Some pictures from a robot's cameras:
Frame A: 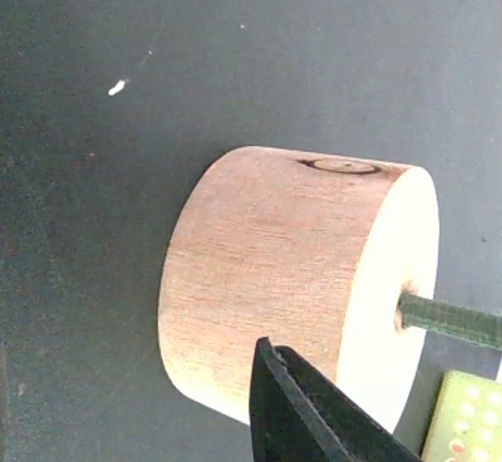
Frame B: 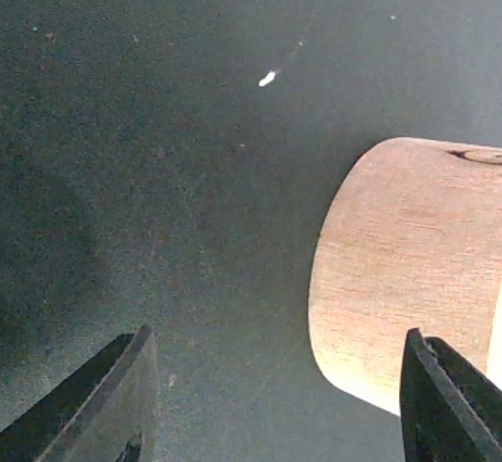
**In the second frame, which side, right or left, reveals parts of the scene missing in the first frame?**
left

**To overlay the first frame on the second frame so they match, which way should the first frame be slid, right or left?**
right

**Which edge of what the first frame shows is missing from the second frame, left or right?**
right

